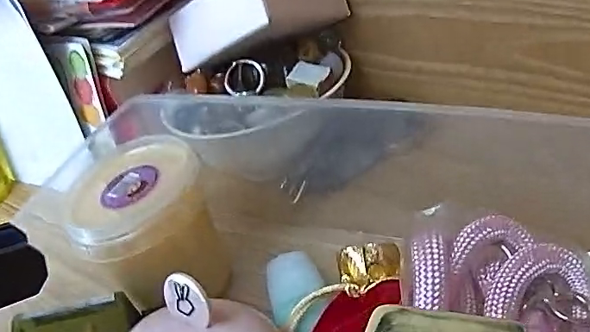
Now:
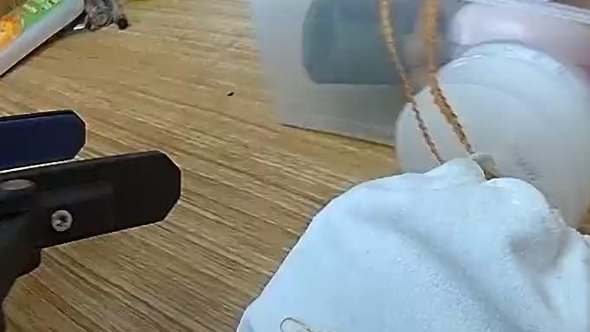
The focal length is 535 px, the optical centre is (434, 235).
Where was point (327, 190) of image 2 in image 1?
out of view
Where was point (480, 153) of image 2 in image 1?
out of view
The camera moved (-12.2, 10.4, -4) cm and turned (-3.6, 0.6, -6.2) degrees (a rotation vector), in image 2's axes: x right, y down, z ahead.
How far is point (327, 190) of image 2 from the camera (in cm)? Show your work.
Match in image 1: out of view, so can't triangulate
Depth ~ 19.9 cm
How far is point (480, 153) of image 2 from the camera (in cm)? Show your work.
Match in image 1: out of view, so can't triangulate
Depth ~ 14.1 cm
